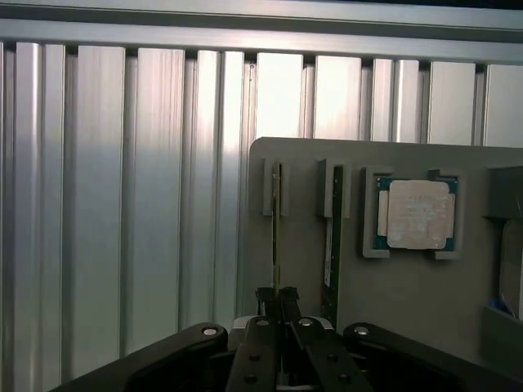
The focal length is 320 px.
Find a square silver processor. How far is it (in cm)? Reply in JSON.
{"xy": [420, 211], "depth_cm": 20.0}
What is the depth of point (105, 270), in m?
0.22
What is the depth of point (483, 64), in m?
0.22
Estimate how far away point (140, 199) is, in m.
0.22
